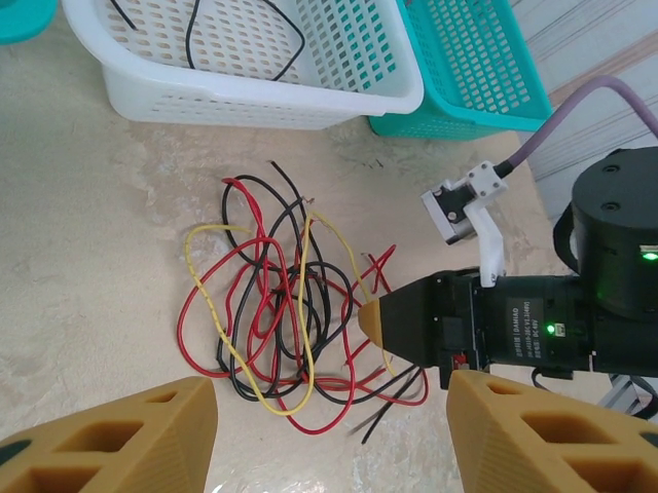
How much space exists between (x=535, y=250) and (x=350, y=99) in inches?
17.54

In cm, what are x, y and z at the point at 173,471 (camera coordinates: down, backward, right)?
(4.1, -7.1, -2.7)

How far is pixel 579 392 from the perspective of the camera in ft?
1.809

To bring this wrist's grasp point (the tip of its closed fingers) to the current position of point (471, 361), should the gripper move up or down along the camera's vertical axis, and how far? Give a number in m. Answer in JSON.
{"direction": "down", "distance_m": 0.032}

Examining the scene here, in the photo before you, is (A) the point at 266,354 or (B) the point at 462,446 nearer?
(B) the point at 462,446

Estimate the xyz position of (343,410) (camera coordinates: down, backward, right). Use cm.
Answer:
(12.8, -30.8, 1.5)

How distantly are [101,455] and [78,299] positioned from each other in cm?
21.7

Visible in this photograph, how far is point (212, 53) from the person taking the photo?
0.348m

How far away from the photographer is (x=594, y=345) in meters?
0.207

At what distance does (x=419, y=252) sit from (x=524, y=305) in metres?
0.217

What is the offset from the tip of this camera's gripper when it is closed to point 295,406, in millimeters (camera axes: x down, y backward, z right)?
(90, -211, -23)

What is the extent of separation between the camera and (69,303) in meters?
0.240

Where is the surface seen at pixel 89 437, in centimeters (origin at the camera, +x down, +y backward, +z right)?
(3.4, -7.1, -4.2)

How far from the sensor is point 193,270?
0.286 meters

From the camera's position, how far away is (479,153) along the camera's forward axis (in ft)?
1.916

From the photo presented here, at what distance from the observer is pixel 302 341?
323mm

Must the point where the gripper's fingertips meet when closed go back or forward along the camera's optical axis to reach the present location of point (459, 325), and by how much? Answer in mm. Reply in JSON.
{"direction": "forward", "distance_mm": 134}

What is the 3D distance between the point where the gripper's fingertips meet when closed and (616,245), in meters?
0.144

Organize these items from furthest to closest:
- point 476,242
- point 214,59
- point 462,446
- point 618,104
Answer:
point 618,104 → point 476,242 → point 214,59 → point 462,446

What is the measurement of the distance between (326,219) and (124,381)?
211 millimetres

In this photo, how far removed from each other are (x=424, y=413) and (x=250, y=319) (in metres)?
0.196

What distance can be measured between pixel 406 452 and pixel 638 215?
0.280 m

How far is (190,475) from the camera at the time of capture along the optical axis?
0.080 m

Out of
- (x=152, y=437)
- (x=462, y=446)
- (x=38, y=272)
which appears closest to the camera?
(x=152, y=437)

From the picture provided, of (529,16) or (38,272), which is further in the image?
(529,16)

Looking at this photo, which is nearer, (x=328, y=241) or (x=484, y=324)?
(x=484, y=324)

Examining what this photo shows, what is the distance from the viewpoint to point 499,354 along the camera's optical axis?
23.7 cm
